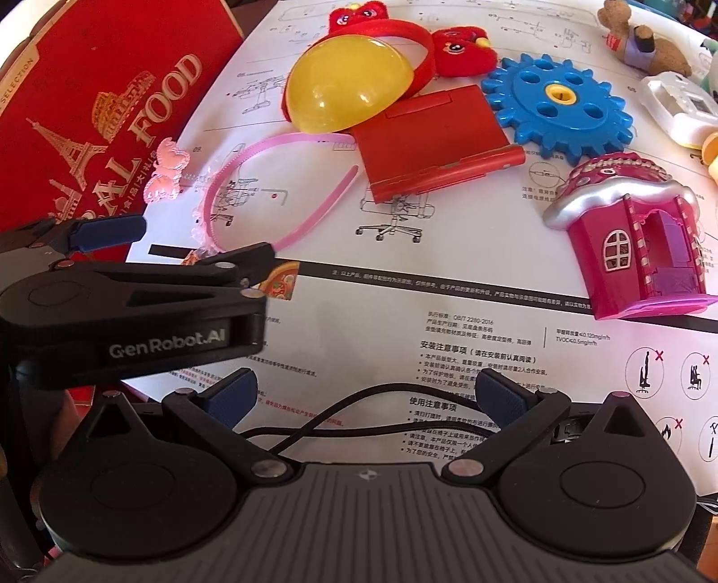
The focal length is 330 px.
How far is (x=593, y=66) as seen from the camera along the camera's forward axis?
0.201 m

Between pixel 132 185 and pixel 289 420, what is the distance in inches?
11.87

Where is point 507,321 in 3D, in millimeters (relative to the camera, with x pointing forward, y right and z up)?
(167, 74, -16)

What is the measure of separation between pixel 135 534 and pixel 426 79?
27.3 cm

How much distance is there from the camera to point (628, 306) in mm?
130

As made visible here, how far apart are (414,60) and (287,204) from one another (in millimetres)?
171

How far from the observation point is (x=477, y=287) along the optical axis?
0.177 metres

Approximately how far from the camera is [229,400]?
0.101 m

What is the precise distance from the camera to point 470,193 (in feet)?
0.634

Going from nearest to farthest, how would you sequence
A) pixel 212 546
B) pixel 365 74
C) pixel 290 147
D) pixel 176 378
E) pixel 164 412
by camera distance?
1. pixel 212 546
2. pixel 164 412
3. pixel 365 74
4. pixel 176 378
5. pixel 290 147

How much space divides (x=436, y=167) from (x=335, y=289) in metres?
0.094

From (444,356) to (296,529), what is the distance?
140mm

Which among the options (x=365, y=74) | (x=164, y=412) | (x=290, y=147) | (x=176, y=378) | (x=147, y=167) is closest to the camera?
(x=164, y=412)

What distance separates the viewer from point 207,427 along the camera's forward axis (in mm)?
67

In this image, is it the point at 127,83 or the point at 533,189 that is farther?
the point at 127,83

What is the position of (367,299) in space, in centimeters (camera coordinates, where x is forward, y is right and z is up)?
(19.0, 0.0, -0.5)

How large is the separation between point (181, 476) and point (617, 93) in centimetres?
34.5

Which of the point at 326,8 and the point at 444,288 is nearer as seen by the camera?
the point at 444,288

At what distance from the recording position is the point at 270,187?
23.3 cm

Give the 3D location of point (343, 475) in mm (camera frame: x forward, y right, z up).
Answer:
(55, -5, -34)

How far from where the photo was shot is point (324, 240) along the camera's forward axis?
0.684 ft

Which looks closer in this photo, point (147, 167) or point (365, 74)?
point (365, 74)

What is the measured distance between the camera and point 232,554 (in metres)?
0.033
